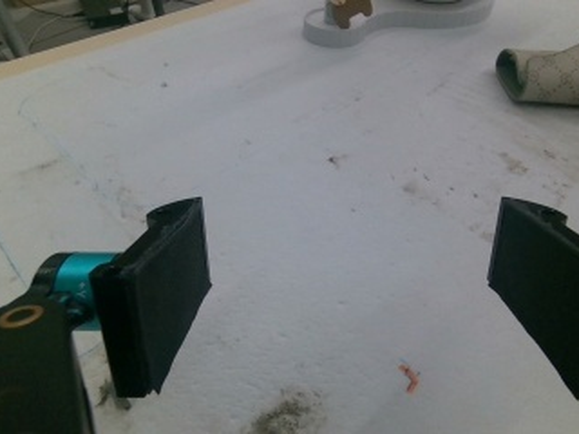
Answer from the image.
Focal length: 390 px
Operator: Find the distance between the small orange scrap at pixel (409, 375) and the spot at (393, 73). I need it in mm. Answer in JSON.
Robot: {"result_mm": 253}
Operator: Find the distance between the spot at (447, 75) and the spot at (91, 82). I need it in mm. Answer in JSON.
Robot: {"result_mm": 287}
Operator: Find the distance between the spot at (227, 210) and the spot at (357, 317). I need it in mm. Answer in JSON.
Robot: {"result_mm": 92}
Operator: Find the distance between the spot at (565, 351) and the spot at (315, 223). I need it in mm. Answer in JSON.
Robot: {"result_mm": 144}
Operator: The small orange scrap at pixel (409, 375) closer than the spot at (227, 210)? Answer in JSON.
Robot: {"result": true}
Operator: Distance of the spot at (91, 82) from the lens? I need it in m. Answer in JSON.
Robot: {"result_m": 0.313}
